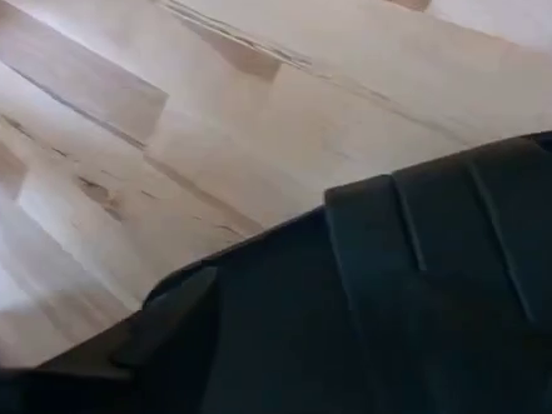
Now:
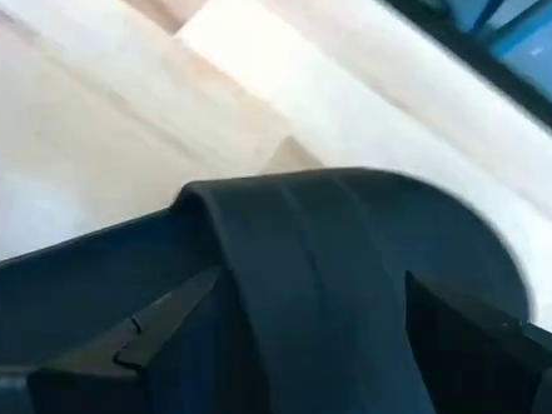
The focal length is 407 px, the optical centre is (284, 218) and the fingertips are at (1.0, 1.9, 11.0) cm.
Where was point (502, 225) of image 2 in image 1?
out of view
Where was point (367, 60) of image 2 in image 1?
out of view
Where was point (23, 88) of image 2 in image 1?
[307, 110]
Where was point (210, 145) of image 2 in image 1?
[480, 121]
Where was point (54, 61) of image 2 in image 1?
[325, 79]
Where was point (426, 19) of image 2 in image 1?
out of view
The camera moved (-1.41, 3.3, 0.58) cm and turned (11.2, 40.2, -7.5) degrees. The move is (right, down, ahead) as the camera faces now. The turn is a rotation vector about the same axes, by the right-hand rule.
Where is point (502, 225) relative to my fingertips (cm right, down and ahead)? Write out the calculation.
Same point in image 1: out of view, so can't triangulate
Depth: about 22.6 cm
Right of the camera = (x - centre x) * depth / focal length = (502 - 284) * 22.6 / 407 = 12.1 cm
Down from the camera = (y - centre y) * depth / focal length = (225 - 218) * 22.6 / 407 = 0.4 cm
Offset = (right, down, depth) - fingertips = (12.1, 0.4, 22.6) - (1.0, 1.9, 11.0) = (11.1, -1.5, 11.6) cm
Is that point where the fingertips would close? no
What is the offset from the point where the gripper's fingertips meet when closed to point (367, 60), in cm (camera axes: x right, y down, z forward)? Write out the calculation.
Same point in image 1: out of view, so can't triangulate
Depth: about 22.6 cm
Right of the camera = (x - centre x) * depth / focal length = (367 - 284) * 22.6 / 407 = 4.6 cm
Down from the camera = (y - centre y) * depth / focal length = (60 - 218) * 22.6 / 407 = -8.8 cm
Offset = (right, down, depth) - fingertips = (4.6, -8.8, 22.6) - (1.0, 1.9, 11.0) = (3.6, -10.7, 11.6) cm
Is that point where the fingertips would close? no
